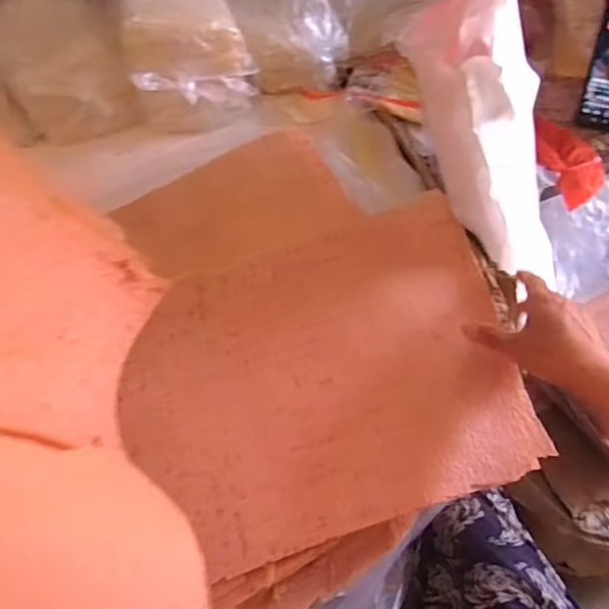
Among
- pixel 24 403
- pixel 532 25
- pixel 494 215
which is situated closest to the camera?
pixel 24 403

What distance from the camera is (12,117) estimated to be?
2.487 feet

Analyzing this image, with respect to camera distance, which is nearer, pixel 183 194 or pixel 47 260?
pixel 47 260

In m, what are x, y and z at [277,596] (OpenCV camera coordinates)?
(-0.019, 0.239, 0.474)

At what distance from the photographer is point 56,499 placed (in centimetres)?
33.6

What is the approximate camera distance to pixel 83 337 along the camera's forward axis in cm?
41.7

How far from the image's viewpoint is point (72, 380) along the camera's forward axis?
1.317 ft

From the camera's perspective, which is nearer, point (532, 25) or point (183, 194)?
point (183, 194)

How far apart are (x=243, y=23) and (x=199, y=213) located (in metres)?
0.359

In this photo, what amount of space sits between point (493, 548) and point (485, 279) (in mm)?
252

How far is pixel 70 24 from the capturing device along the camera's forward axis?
0.753m

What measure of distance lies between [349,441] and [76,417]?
19.5 cm

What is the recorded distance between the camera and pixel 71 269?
414 mm

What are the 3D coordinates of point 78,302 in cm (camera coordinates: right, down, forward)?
(-14.5, -0.1, 41.7)

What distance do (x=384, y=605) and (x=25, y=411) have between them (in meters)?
0.352

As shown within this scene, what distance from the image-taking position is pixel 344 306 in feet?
1.715

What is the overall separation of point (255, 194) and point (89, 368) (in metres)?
0.260

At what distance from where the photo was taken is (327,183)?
23.58 inches

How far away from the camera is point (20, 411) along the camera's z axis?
36.3 centimetres

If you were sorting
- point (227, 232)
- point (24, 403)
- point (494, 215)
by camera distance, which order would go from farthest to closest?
point (227, 232)
point (494, 215)
point (24, 403)

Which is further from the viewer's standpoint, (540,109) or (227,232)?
(540,109)

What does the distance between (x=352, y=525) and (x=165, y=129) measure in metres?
0.550

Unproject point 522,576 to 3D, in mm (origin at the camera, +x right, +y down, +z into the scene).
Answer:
(199, 248, 485)
